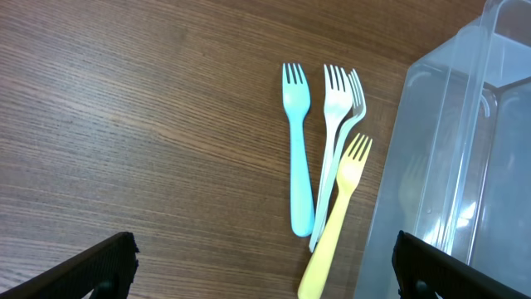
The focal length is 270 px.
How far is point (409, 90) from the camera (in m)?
0.281
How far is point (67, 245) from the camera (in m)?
0.203
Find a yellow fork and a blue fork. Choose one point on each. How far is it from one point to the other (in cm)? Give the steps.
Yellow fork: pixel (354, 156), depth ≈ 25.8 cm
Blue fork: pixel (295, 90), depth ≈ 24.2 cm
Offset in the image plane ≈ 8.3 cm
Depth offset = 25.8 - 24.2 = 1.6 cm
Straight-line distance = √(offset in the image plane² + depth offset²) = √(8.3² + 1.6²) = 8.5 cm
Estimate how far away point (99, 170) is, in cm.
21.2
